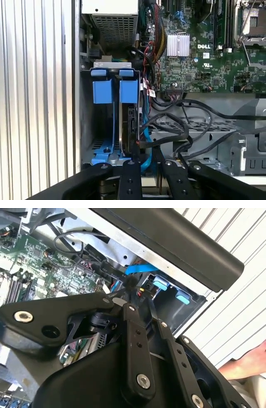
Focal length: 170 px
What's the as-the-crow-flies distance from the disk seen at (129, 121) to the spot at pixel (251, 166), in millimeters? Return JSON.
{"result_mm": 218}
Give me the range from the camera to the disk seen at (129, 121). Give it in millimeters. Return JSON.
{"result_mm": 199}
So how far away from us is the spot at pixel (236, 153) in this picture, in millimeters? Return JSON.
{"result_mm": 209}
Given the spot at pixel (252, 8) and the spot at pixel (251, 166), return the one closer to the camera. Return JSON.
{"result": "spot at pixel (251, 166)"}
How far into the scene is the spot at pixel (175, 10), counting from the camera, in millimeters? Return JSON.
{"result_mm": 322}
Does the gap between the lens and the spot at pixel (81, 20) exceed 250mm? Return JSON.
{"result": false}
